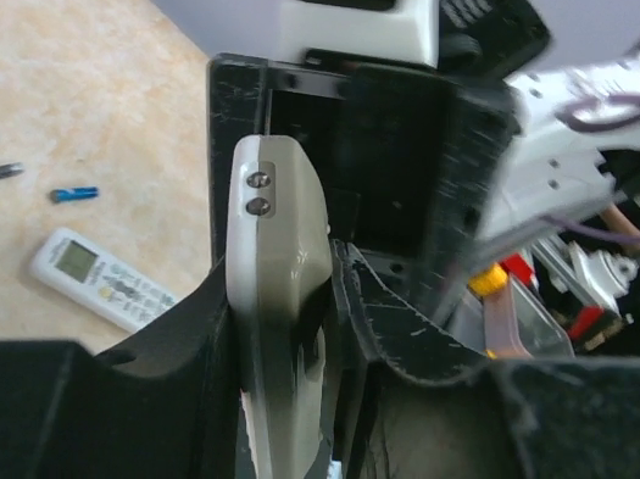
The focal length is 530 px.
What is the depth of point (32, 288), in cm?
40.4
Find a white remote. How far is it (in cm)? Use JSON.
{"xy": [76, 268], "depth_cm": 41.6}
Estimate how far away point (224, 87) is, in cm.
18.8
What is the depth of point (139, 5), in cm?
71.1
